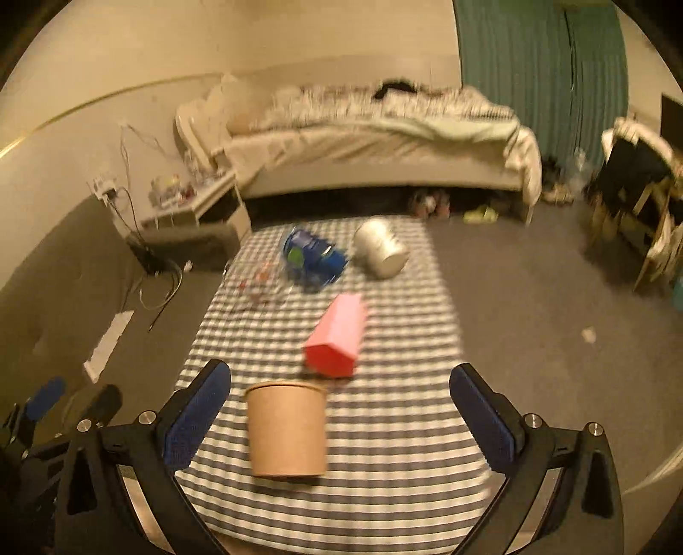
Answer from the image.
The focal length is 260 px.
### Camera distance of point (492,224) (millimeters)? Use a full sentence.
The camera is separated from point (492,224) by 1413 millimetres.

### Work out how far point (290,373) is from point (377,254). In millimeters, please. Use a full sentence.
As the crow flies, point (290,373) to point (377,254) is 220 millimetres.

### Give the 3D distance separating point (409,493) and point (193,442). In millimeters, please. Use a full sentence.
distance from point (409,493) to point (193,442) is roughly 231 millimetres

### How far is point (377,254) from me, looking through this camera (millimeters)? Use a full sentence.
The camera is separated from point (377,254) by 404 millimetres.

